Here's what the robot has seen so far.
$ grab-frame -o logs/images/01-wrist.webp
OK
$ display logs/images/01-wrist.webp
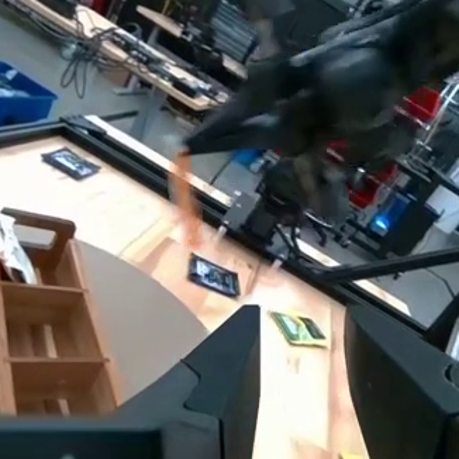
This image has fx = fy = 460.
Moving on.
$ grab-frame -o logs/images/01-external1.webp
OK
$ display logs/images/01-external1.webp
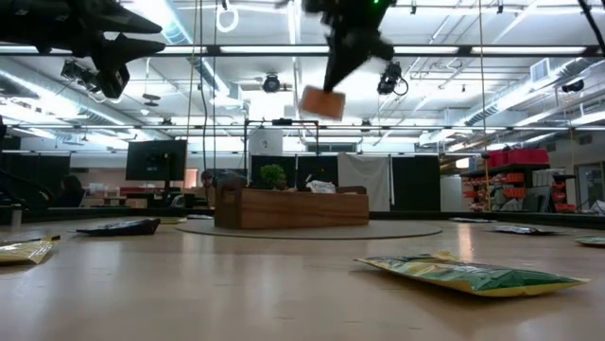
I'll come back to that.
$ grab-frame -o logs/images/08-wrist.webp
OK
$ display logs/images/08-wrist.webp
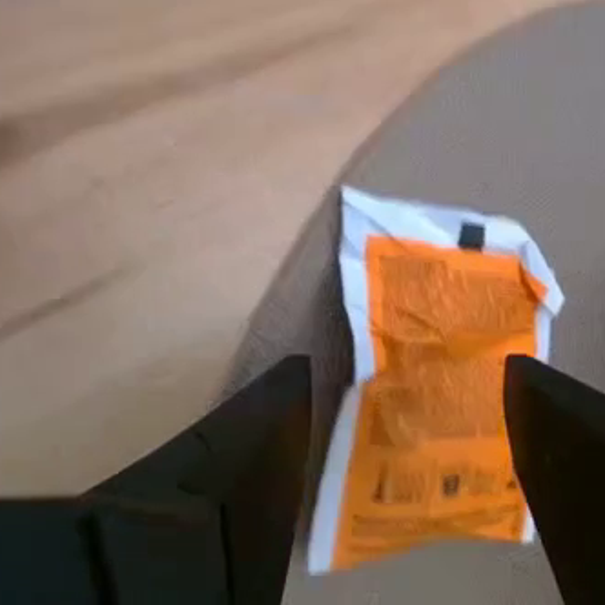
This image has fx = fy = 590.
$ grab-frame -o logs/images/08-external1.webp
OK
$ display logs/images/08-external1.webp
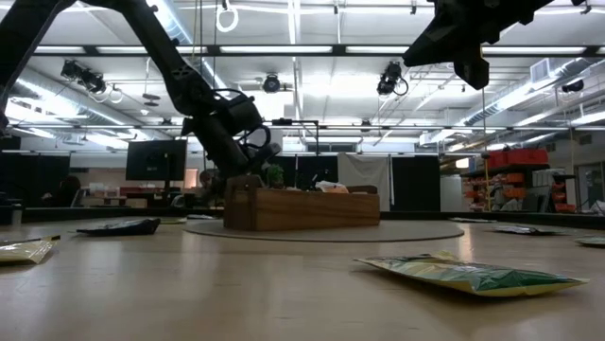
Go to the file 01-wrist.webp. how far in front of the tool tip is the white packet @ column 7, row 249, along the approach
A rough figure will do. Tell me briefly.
22 cm from the fingertips.
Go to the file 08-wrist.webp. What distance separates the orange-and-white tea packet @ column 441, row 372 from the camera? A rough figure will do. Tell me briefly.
13 cm or so.
